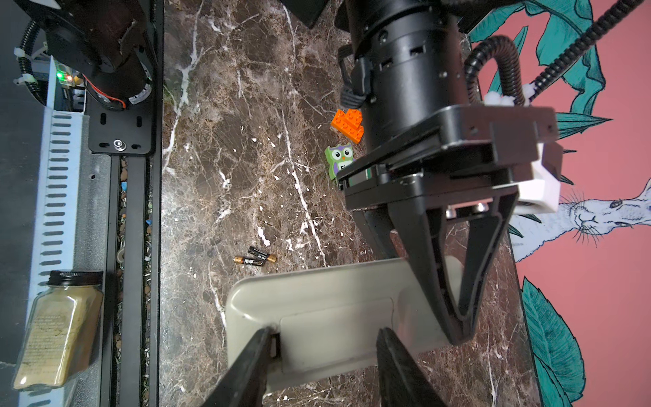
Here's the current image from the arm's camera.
Input: Looking at the wrist feed, should the fingers be moved up or down to point at the orange brick at (347, 122)?
Output: Up, as the camera sees it.
Input: How far laterally do the gripper fingers have to travel to be aligned with the spice jar, in millimetres?
Output: Approximately 267 mm to the left.
Input: How far off is the green owl-faced block from the hand's fingertips, in millimetres?
Output: Around 344 mm, I'd say.
Input: Along the gripper's pointing direction, would the orange brick at (347, 122) lie beyond a 220 mm advance?
Output: Yep
Input: Lateral offset, tool tip to the orange brick at (347, 122), in millimetres?
Output: Roughly 51 mm to the right for the orange brick at (347, 122).
Input: Looking down the gripper's axis, how far ahead of the tips is the spice jar, in millimetres?
Output: Around 107 mm forward.
